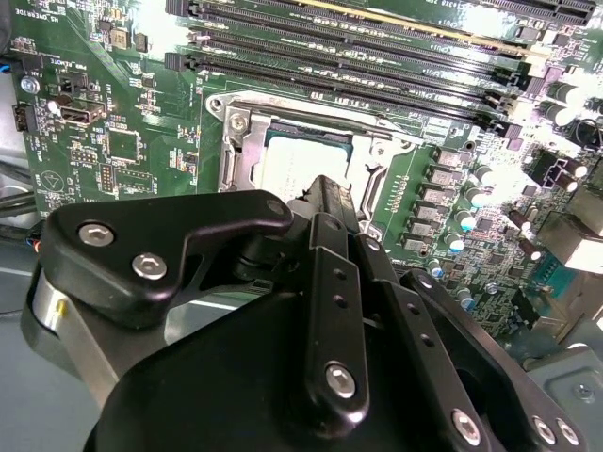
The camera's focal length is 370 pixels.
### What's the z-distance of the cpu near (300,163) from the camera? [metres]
0.184 metres

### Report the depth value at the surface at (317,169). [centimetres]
18.6 centimetres

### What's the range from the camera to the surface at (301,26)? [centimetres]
15.8 centimetres

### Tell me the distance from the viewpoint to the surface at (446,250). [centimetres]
21.8 centimetres

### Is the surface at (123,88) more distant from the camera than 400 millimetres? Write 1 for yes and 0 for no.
0

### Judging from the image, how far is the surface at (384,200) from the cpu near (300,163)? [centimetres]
5.2 centimetres

